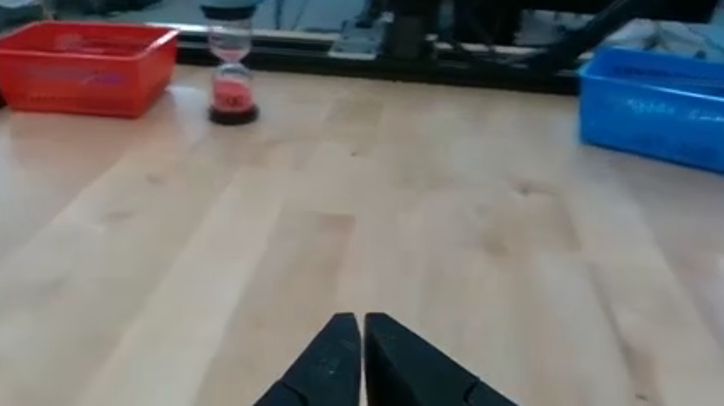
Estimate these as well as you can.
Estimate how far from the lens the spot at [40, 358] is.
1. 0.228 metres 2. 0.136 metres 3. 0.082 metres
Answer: 1
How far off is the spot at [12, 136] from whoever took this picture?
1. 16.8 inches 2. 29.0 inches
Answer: 1
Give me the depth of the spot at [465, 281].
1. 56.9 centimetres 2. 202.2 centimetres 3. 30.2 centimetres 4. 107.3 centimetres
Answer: 3
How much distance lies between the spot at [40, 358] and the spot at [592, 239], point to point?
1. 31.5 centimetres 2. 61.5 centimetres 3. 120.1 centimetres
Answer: 1
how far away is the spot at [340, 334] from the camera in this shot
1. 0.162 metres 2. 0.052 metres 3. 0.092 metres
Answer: 3
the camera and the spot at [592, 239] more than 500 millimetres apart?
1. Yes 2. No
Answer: 2
